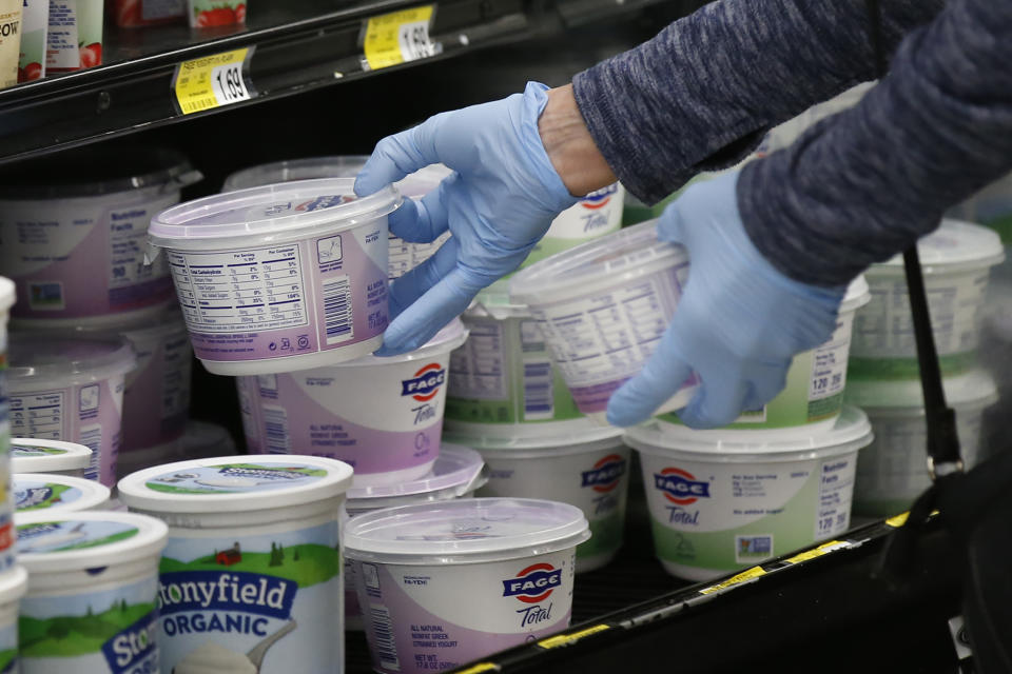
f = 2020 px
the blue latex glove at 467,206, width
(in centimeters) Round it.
9 centimeters

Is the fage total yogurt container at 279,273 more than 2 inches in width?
yes

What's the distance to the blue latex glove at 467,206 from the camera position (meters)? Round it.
0.99 meters

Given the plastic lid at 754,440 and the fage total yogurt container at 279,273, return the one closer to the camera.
the fage total yogurt container

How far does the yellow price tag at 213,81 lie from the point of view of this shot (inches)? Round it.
39 inches

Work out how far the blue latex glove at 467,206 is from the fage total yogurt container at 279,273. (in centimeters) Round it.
11 centimeters

